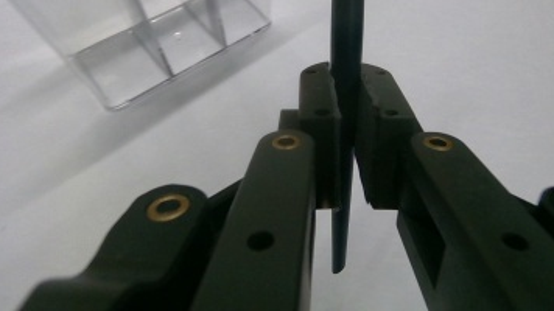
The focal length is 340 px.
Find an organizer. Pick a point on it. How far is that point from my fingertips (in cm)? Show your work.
Where the fingertips would meet: pixel (338, 109), depth ≈ 10.8 cm
Organizer: pixel (139, 3), depth ≈ 16.7 cm
Ahead = object depth - fingertip depth = 16.7 - 10.8 = 5.9 cm
Right of the fingertips ≈ -9.7 cm
Down from the fingertips ≈ -5.6 cm
Total distance = √(ahead² + right² + down²) = √(5.9² + (-9.7)² + (-5.6)²) = 12.7 cm
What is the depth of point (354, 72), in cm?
10.5
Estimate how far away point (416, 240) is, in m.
0.078
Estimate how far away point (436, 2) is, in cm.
28.7
